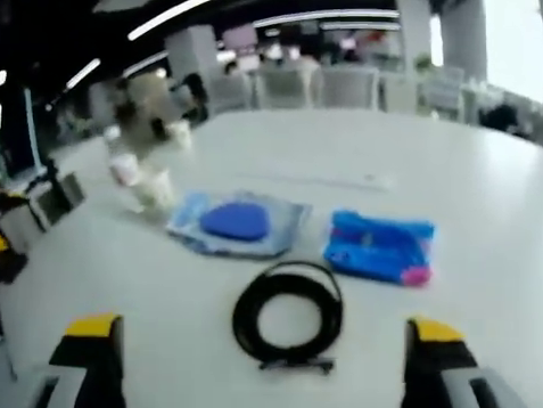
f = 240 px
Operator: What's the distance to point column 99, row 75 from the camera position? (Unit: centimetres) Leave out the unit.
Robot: 402.9
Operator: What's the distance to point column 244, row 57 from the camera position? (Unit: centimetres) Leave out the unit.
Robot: 296.0
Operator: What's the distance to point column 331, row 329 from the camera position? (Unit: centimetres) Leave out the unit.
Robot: 19.2
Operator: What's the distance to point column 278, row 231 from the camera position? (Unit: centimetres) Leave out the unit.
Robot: 32.0
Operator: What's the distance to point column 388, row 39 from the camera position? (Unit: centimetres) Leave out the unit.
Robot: 409.7
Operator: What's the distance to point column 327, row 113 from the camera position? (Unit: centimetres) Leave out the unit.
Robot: 86.1
